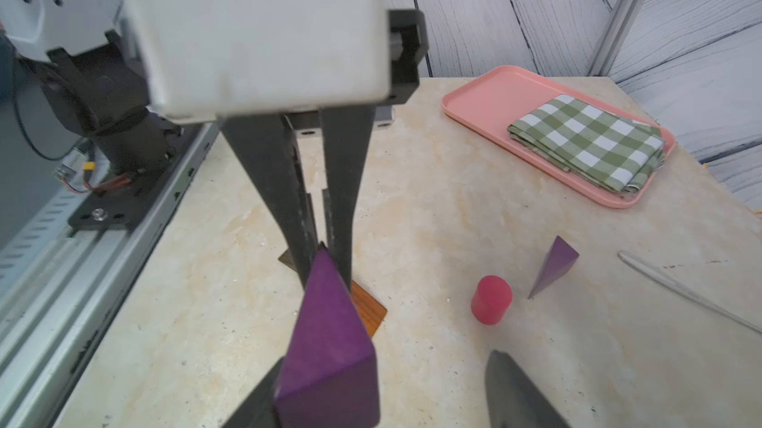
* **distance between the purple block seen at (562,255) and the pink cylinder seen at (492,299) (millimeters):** 87
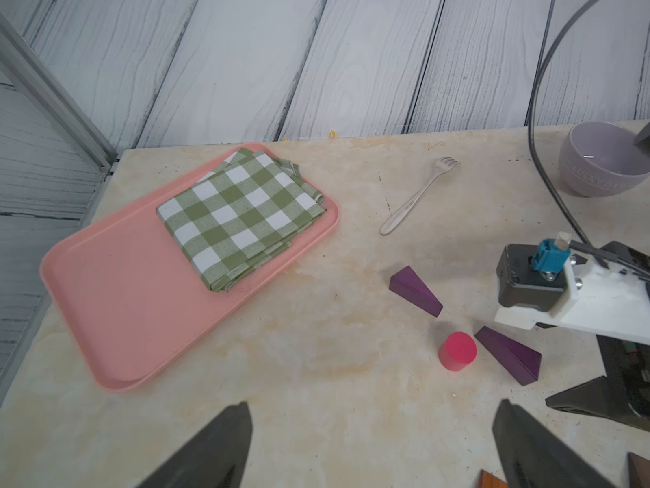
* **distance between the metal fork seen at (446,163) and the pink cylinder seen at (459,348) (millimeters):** 273
